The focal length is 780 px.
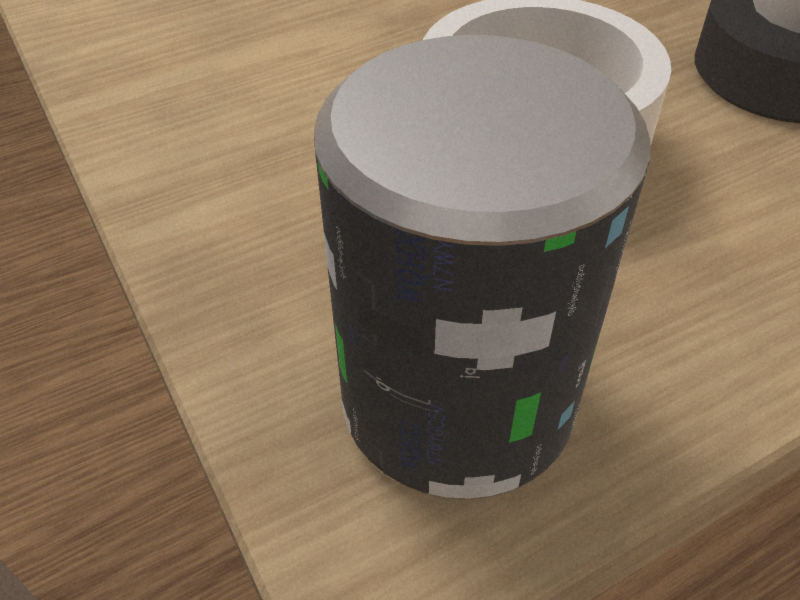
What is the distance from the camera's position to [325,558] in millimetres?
216

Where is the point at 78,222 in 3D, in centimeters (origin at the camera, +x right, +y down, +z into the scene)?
(-70.9, -17.1, 171.0)

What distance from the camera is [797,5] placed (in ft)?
1.088

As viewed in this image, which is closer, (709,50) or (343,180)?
(343,180)

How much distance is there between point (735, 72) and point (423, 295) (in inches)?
10.16

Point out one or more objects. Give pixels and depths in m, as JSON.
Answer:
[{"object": "can", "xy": [472, 252], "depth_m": 0.150}]

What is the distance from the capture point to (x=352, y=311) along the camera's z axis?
0.606ft

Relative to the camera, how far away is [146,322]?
0.275 meters

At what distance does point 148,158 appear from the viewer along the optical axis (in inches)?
13.31

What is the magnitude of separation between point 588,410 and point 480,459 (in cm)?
5.7

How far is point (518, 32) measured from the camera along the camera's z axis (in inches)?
13.24

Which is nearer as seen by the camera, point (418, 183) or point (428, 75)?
point (418, 183)

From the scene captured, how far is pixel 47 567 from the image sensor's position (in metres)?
1.183

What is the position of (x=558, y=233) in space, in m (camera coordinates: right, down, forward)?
(0.030, -0.013, 0.149)

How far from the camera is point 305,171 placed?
1.087 ft

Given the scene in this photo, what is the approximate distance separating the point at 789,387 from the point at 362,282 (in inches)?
6.37

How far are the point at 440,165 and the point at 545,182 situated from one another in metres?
0.021

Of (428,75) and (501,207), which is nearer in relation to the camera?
(501,207)
